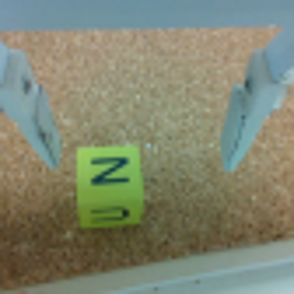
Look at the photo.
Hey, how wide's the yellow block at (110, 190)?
I'd put it at 1.3 inches.

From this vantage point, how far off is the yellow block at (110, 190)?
The yellow block at (110, 190) sits about 7.7 inches away.

